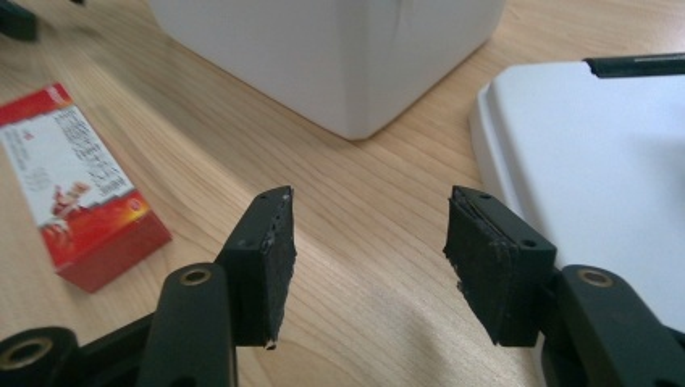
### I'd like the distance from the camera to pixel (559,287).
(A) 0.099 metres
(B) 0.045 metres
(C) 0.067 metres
C

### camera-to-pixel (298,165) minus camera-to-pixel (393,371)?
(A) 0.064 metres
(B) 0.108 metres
A

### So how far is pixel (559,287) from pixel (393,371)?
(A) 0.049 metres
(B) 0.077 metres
B

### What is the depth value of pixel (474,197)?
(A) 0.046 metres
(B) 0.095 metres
B

